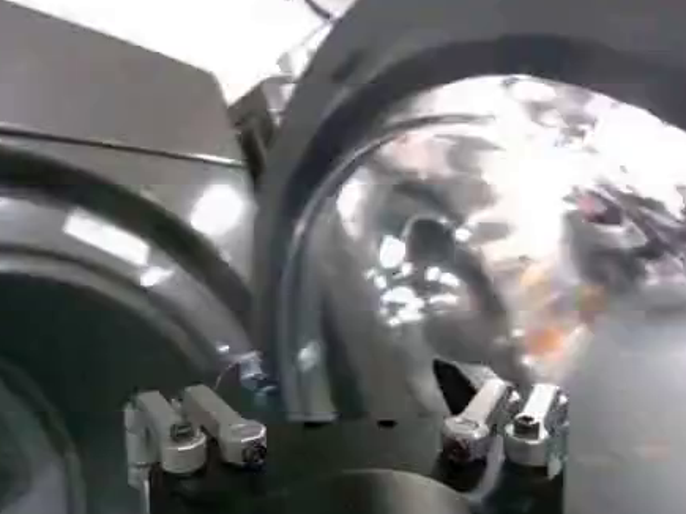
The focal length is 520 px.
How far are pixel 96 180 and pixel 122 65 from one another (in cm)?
16.4

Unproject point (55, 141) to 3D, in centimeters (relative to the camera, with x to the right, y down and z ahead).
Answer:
(-24.2, -9.8, 42.5)

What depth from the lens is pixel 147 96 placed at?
0.530 metres

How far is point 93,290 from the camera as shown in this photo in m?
0.397

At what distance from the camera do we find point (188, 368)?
0.449 meters

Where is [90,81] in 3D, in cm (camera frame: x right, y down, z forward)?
(-23.9, -16.6, 47.8)

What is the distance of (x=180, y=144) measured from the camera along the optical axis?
1.772ft

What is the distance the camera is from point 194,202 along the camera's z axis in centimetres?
52.4

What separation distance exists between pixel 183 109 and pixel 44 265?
0.259 metres

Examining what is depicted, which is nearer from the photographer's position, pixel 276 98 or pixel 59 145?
pixel 59 145

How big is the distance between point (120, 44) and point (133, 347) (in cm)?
32.0

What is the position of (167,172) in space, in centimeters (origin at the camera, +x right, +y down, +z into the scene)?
(-17.5, -8.4, 51.1)

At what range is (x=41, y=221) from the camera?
1.258 ft

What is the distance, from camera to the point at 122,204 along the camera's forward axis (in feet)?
1.437

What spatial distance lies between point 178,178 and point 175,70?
0.493ft

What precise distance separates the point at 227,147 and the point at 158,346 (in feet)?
0.869

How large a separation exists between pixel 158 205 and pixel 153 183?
4.0cm

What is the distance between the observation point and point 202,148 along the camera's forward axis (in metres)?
0.568

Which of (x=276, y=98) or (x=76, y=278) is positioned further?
(x=276, y=98)

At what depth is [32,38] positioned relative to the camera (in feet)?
1.461
